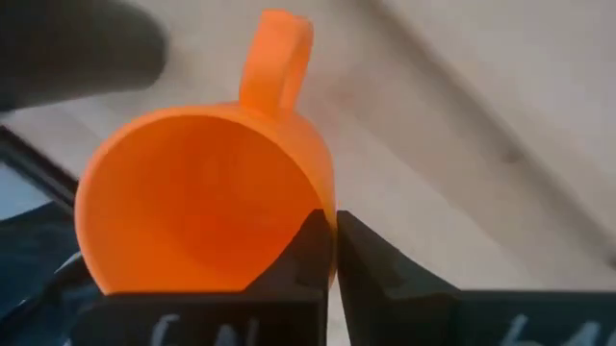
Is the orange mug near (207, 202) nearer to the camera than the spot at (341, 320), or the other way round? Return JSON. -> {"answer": "orange mug near (207, 202)"}
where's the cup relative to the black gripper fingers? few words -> right next to the gripper fingers
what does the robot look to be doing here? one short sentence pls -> It seems to be picking up or moving a mug with the gripper.
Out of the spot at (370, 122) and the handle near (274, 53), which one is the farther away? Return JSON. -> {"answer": "spot at (370, 122)"}
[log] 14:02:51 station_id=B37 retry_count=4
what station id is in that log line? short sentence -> The station id is B37.
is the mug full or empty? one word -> Empty
